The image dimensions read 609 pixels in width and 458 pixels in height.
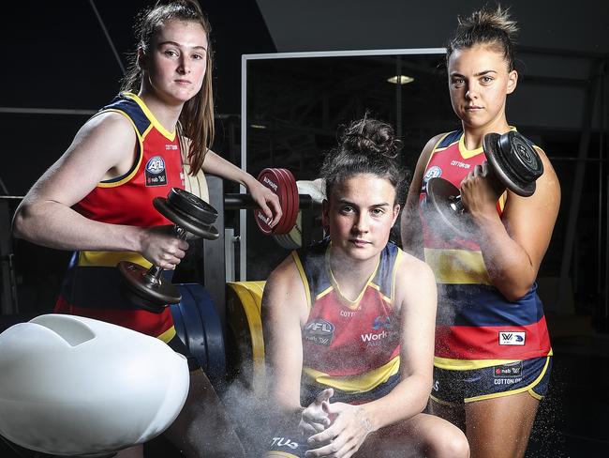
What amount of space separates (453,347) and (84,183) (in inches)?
20.7

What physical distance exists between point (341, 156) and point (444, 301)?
0.79 ft

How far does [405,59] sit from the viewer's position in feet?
9.43

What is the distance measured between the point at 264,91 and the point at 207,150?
2.11 m

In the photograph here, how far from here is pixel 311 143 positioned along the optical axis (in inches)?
61.8

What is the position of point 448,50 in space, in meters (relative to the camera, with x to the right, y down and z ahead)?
(0.19, -0.23, 0.83)

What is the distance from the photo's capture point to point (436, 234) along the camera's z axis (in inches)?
33.1

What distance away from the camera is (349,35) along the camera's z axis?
3.11 meters

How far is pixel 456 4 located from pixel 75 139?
7.42 feet

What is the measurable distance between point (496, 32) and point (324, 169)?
10.9 inches

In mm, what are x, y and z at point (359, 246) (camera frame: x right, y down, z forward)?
(67, 21, 790)

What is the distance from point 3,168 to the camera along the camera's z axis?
3057 millimetres

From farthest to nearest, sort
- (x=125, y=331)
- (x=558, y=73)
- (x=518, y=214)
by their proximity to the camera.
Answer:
1. (x=558, y=73)
2. (x=518, y=214)
3. (x=125, y=331)

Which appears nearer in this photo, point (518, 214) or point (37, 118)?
point (518, 214)

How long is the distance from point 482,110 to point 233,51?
2.52 m

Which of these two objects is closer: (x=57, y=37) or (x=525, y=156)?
(x=525, y=156)

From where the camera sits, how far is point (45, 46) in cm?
303

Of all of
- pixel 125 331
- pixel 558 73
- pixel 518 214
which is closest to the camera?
pixel 125 331

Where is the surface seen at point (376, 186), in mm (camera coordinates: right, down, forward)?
(88, -52, 786)

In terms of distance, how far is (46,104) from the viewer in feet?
10.1

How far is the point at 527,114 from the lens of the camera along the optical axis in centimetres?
271

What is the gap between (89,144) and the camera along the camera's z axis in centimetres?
76

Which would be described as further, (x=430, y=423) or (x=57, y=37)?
(x=57, y=37)
